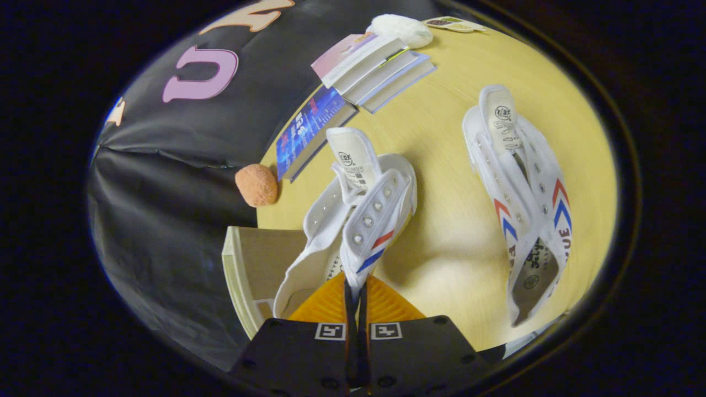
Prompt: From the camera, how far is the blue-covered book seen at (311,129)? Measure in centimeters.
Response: 35.1 cm

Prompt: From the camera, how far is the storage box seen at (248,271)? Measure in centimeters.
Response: 17.5 cm

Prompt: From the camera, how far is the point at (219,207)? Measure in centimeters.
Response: 61.8 cm

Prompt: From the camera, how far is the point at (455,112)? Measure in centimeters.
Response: 18.8 cm

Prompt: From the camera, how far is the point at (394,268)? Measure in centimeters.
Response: 24.1 cm

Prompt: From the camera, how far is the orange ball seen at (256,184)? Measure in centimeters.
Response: 44.2 cm

